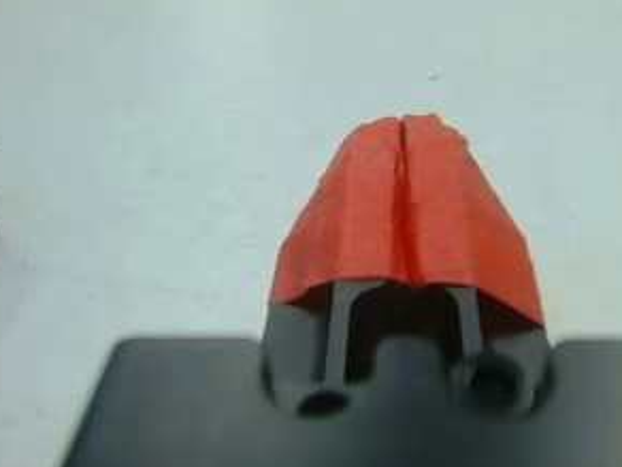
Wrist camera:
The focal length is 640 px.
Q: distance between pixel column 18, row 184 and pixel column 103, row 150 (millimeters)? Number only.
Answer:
28
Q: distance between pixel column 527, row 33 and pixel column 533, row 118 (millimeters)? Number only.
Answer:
86
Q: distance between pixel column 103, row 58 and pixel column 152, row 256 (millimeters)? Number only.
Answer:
138
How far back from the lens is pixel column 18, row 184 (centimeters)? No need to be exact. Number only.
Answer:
21
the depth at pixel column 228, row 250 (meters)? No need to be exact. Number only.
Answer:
0.18
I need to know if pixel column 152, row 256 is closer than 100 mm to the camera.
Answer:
No.
